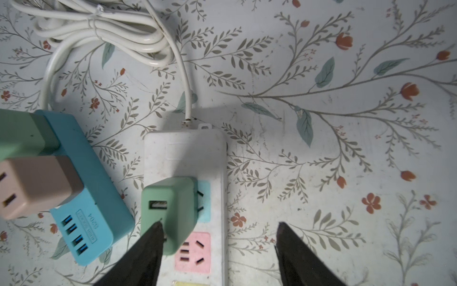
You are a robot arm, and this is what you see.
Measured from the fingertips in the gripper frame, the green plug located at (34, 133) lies 6.7 in to the left, 1.0 in up and 2.9 in forward.
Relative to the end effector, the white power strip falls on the left.
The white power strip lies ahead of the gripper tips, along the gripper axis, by 2.6 in.
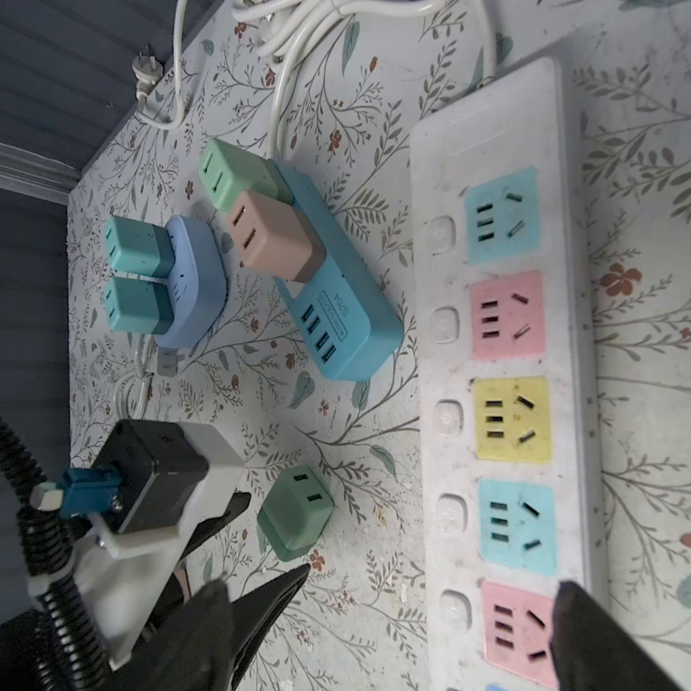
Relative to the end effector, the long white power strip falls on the right.
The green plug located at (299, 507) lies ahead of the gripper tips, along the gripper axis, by 5.8 in.
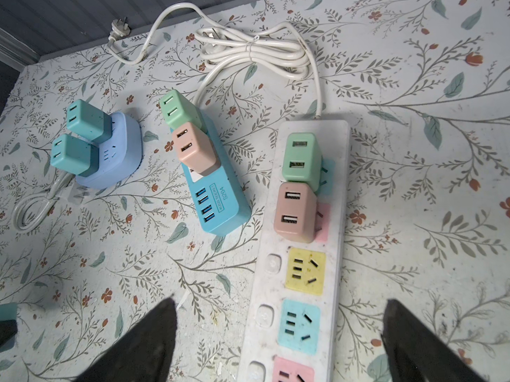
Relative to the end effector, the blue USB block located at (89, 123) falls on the left.
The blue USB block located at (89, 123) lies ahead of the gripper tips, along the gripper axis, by 10.2 in.
